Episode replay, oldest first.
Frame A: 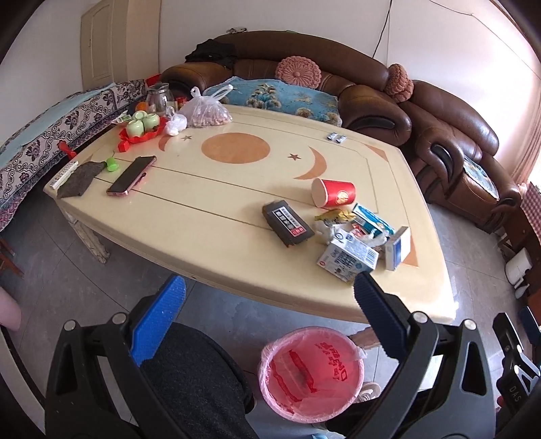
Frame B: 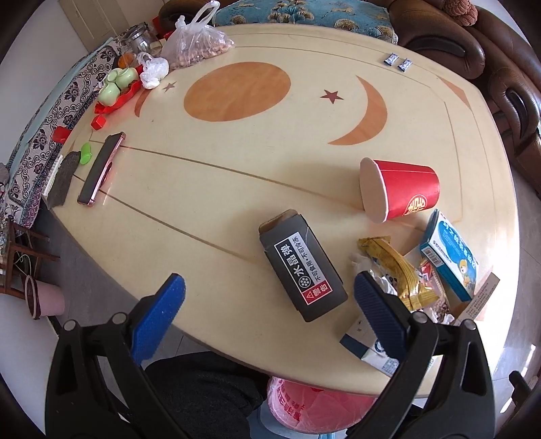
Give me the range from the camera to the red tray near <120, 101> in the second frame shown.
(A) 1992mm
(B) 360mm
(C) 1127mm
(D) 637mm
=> (B)
